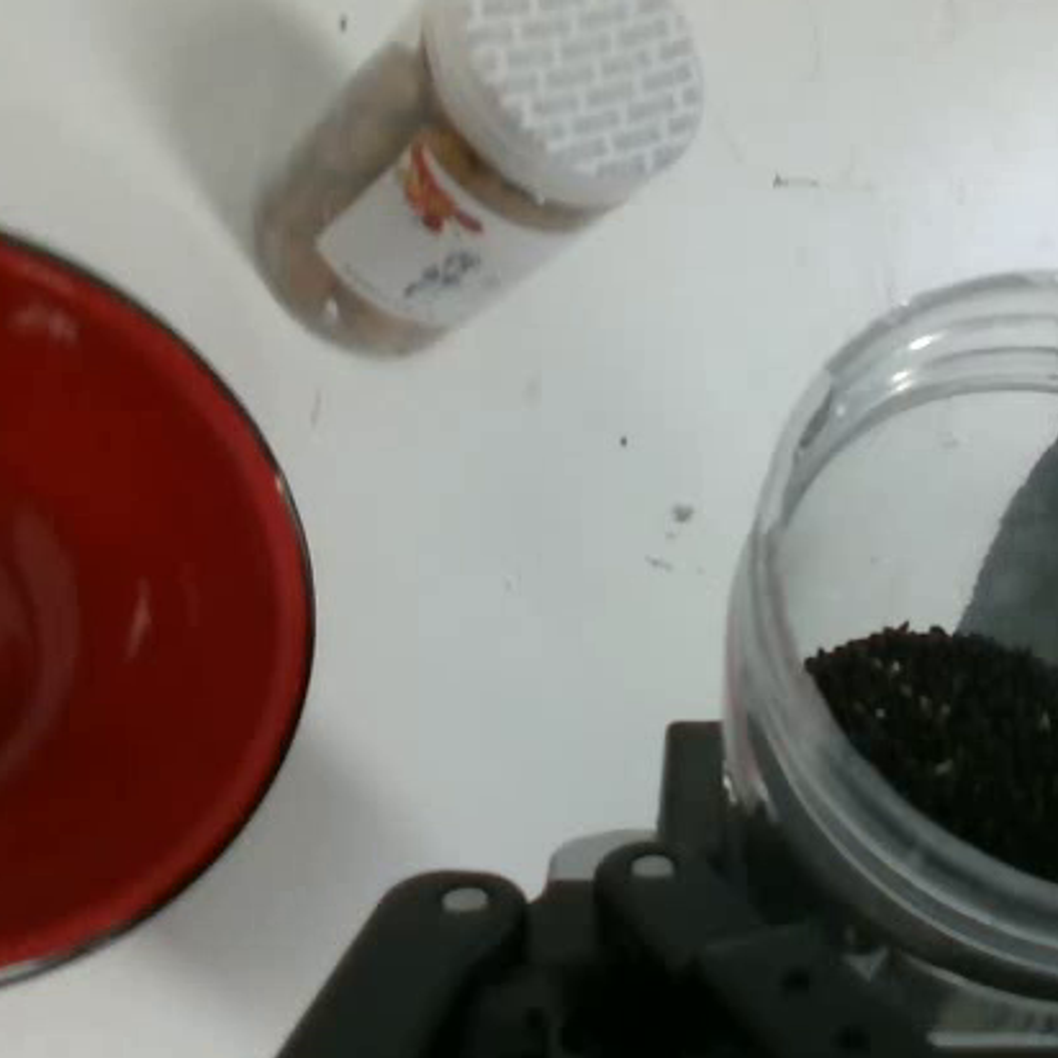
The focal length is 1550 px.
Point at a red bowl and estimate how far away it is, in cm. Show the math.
Location: (37, 640)
Opposite edges: (98, 278), (98, 943)
Span in the image = 943 - 278 = 665 px
True span ~ 13.7 cm
Depth = focal length * true span / span in the image = 1550 * 13.7 / 665 = 31.9 cm
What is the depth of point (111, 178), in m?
0.40
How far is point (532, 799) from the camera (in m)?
0.43
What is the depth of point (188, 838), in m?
0.32
